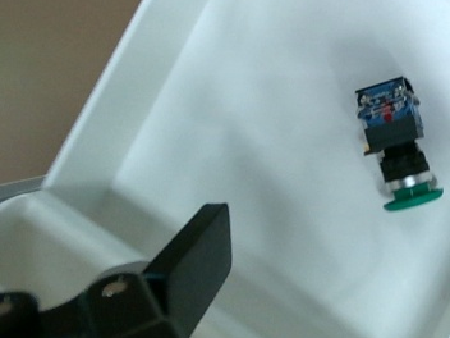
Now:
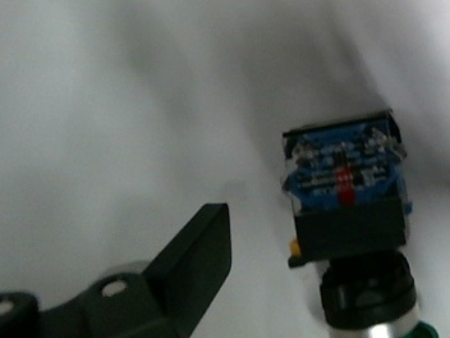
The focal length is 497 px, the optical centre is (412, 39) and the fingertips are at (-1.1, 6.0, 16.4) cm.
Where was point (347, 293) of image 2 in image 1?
[392, 163]
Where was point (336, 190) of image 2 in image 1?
[383, 114]
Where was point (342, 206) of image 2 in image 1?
[386, 122]
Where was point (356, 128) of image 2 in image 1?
[389, 84]
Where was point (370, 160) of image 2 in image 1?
[397, 98]
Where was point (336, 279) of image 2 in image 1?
[387, 158]
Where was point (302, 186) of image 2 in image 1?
[366, 115]
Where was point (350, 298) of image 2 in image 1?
[394, 165]
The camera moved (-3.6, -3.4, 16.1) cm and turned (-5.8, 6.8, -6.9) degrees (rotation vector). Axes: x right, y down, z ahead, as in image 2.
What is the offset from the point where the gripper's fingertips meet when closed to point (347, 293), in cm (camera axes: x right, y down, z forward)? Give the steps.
In image 1: (392, 163)
Lens distortion: small
Corrected for the turn = (392, 163) rotated by (5.8, -6.8, 6.9) degrees = (322, 105)
Disparity in y = 105 - 293 = -188 px
Pixels from centre = 105 - 39 = 66 px
Depth = (focal length × move down - pixels from centre × move ahead) / disparity = (497 × (-3.4) - 66 × 16.1) / (-188) = (-1689.8 - 1062.6) / (-188) = -2752.4 / (-188) = 14.6 cm
Right of the camera = (x - centre x) × depth / focal length = (347 - 412) × 14.6 / 497 = -1.9 cm
Down from the camera = (y - centre y) × depth / focal length = (293 - 39) × 14.6 / 497 = 7.5 cm
From the fingertips = (right, down, depth) - fingertips = (-1.9, 7.5, 14.6) - (-1.1, 6.0, 16.4) = (-0.8, 1.5, -1.8) cm
If I closed now, would that point be between the fingertips? maybe
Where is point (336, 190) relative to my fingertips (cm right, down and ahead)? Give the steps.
In image 1: (383, 114)
Lens distortion: small
Corrected for the turn = (383, 114) rotated by (5.8, -6.8, 6.9) degrees = (318, 56)
Disparity in y = 56 - 190 = -134 px
Pixels from centre = 56 - 39 = 17 px
Depth = (focal length × move down - pixels from centre × move ahead) / disparity = (497 × (-3.4) - 17 × 16.1) / (-134) = (-1689.8 - 273.7) / (-134) = -1963.5 / (-134) = 14.7 cm
Right of the camera = (x - centre x) × depth / focal length = (336 - 412) × 14.7 / 497 = -2.2 cm
Down from the camera = (y - centre y) × depth / focal length = (190 - 39) × 14.7 / 497 = 4.5 cm
From the fingertips = (right, down, depth) - fingertips = (-2.2, 4.5, 14.7) - (-1.1, 6.0, 16.4) = (-1.1, -1.5, -1.7) cm
If I closed now, would that point be between the fingertips? maybe
